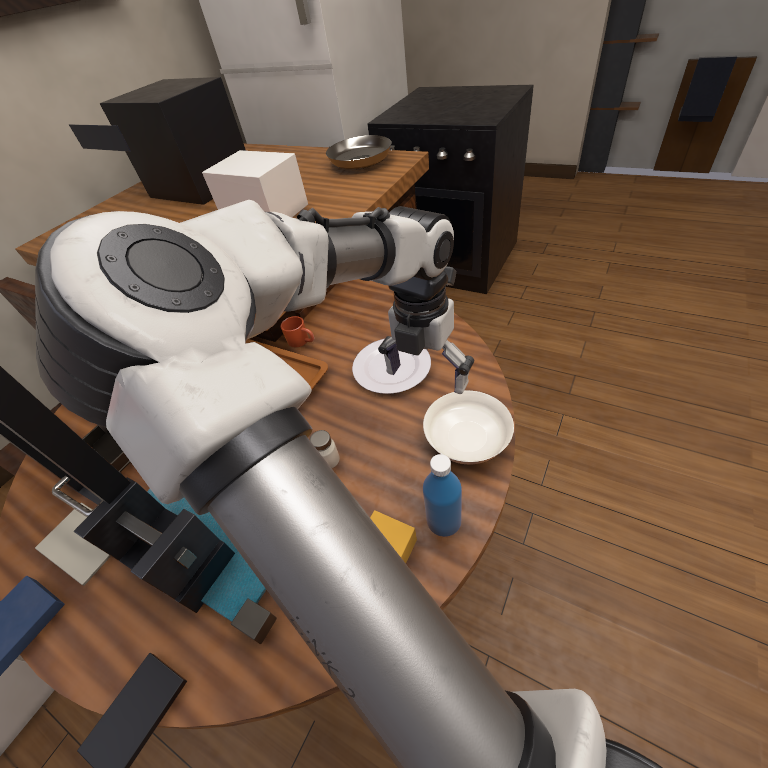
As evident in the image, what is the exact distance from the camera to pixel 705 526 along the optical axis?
1.496m

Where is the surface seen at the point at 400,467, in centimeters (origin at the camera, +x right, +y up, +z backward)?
(3.8, -19.0, -95.6)

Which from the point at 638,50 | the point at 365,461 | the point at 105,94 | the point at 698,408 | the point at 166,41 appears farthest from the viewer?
the point at 638,50

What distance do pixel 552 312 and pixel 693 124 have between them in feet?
6.906

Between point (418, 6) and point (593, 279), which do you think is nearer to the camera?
point (593, 279)

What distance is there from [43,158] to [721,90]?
388.3 cm

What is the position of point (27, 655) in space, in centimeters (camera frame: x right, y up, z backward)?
(-66.7, -50.8, -78.7)

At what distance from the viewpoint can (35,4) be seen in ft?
5.366

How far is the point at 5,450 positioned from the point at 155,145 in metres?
1.264

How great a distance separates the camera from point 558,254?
9.046 feet

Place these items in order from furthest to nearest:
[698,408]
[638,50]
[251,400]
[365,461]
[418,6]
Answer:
[418,6], [638,50], [698,408], [365,461], [251,400]

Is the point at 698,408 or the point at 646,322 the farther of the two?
the point at 646,322

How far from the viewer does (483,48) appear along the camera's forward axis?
3155 millimetres

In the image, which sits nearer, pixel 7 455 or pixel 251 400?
pixel 251 400

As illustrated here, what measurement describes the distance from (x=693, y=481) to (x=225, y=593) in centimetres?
169.6

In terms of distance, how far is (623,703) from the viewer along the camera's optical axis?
3.940 ft

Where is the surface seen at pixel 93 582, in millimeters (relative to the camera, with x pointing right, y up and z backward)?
(-599, -409, -866)

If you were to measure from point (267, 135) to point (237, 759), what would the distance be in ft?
9.074

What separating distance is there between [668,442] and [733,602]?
61.0 cm

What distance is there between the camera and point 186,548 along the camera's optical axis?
0.730 m

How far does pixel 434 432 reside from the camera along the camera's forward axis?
38.88 inches

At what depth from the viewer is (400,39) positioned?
2.374 m

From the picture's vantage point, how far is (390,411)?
1071 millimetres
